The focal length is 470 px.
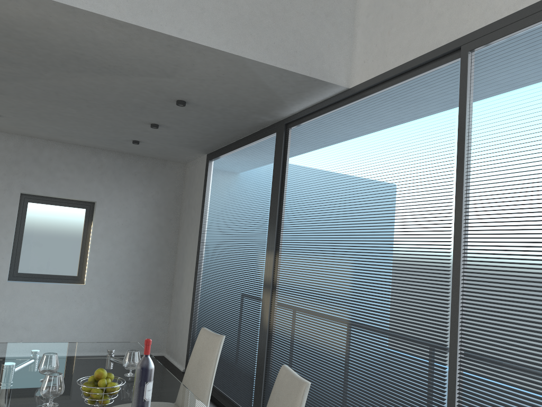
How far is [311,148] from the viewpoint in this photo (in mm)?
3784

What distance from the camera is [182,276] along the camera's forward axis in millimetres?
6250

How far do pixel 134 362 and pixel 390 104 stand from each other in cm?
217

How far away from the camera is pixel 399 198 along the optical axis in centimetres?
280

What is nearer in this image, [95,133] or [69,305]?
[95,133]

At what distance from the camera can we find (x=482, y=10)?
240 cm

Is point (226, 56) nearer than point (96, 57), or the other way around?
point (226, 56)

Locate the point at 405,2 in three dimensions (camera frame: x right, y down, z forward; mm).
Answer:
(844, -1255, 2941)

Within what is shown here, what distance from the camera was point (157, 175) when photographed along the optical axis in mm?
6610

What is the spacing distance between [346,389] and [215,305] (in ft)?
7.90

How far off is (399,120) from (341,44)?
2.73 feet

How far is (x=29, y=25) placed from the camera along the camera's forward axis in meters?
2.80

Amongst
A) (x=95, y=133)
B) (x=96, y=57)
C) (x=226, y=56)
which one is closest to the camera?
(x=226, y=56)

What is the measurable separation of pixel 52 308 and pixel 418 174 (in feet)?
16.5

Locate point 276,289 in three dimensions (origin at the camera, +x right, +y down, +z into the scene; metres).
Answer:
(0.04, 0.73, 4.00)

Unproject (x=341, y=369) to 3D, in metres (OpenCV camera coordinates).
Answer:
(0.46, 1.07, 3.03)

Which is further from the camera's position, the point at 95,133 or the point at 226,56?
the point at 95,133

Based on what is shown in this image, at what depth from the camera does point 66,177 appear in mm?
6062

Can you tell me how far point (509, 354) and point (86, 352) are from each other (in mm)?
2501

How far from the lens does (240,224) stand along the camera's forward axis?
4817mm

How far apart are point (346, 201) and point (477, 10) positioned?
140 centimetres

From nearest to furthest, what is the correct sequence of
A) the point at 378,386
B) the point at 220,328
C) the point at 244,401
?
1. the point at 378,386
2. the point at 244,401
3. the point at 220,328

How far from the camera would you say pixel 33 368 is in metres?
2.59
